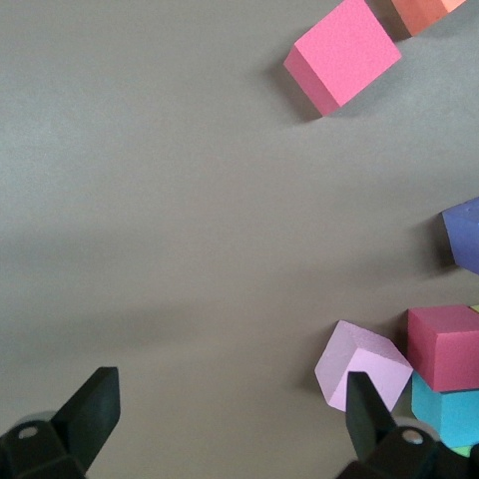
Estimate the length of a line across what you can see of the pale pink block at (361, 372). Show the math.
Real size ≈ 7.9 cm
Opposite edges: (323, 354), (400, 392)
Apparent size = √((400 - 323)² + (392 - 354)²) = 86 px
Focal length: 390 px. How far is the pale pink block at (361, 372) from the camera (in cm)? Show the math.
Depth = focal length · real size / apparent size = 390 · 7.9 / 86 = 35.8 cm
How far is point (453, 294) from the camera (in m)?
0.40
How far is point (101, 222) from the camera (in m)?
0.36
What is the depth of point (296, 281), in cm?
38.9
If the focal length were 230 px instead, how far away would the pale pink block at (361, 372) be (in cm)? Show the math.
Depth = focal length · real size / apparent size = 230 · 7.9 / 86 = 21.1 cm
